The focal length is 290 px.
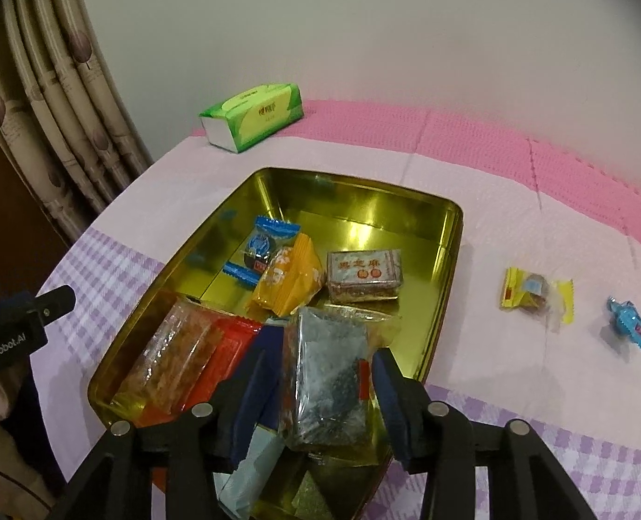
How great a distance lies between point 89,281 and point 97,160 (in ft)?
2.525

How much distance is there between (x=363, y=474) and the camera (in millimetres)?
152

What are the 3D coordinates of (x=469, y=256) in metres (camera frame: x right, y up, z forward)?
(0.142, 0.006, 0.251)

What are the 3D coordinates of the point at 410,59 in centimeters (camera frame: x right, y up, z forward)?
(14.5, 32.8, 36.5)

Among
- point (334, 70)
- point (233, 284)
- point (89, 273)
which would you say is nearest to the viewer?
point (233, 284)

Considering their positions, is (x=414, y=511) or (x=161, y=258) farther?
(x=161, y=258)

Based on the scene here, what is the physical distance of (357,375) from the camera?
4.63 inches

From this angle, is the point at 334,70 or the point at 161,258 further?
the point at 334,70

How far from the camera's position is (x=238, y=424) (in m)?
0.071

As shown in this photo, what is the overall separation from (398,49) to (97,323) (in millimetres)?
576

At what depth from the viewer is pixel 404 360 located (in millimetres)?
200

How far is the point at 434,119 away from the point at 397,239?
11.46 inches

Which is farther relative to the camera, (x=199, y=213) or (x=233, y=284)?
(x=199, y=213)

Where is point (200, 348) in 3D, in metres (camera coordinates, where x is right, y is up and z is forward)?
(-0.091, -0.065, 0.196)

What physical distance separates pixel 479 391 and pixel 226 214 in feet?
0.874

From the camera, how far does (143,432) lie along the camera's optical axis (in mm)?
64

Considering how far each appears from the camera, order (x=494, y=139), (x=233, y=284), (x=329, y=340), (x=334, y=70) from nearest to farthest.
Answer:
(x=329, y=340), (x=233, y=284), (x=494, y=139), (x=334, y=70)

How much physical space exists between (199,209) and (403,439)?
34.8cm

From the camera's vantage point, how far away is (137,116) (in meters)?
0.790

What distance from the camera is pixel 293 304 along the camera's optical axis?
21.4cm

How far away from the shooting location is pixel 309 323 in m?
0.126

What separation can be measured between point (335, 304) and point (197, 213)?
21.9 cm

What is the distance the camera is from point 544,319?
0.657ft
